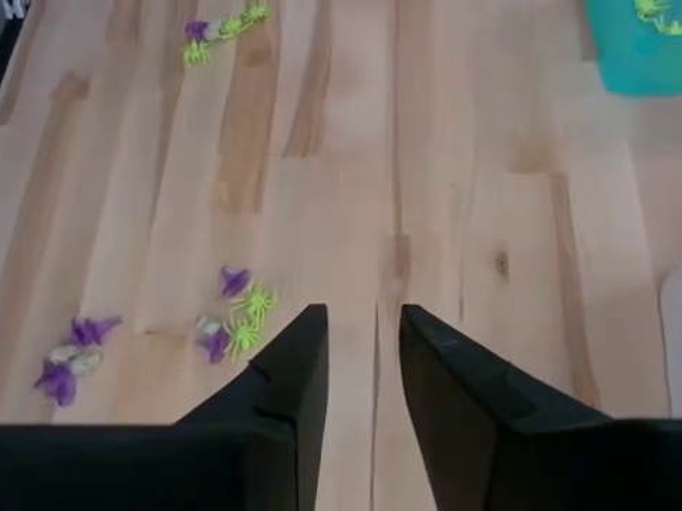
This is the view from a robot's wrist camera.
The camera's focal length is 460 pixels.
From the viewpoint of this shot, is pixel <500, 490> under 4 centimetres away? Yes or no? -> no
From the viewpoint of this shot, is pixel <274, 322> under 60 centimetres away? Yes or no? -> yes
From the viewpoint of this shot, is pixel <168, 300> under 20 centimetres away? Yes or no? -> no
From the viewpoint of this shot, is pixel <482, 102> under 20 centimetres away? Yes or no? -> no
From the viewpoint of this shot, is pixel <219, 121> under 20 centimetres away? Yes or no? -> no
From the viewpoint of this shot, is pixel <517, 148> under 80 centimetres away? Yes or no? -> yes
